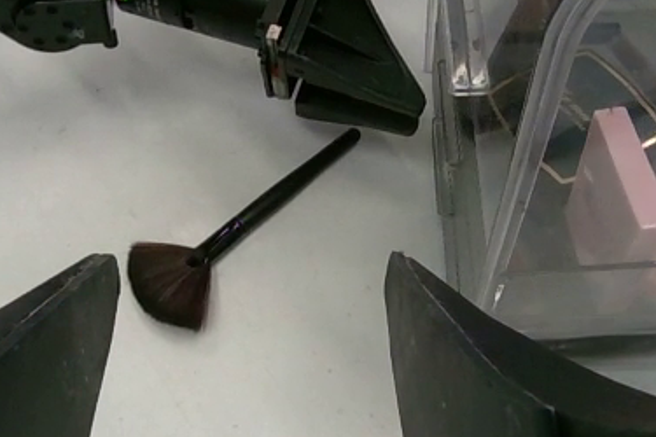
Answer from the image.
how far forward along the tool axis is the black-handled fan brush near (170, 275) relative to the finger tips
[a] 23.5 cm
[b] 15.6 cm
b
Looking at this frame, should the TCP go left to align with the black-handled fan brush near (170, 275)?
[a] No
[b] Yes
b
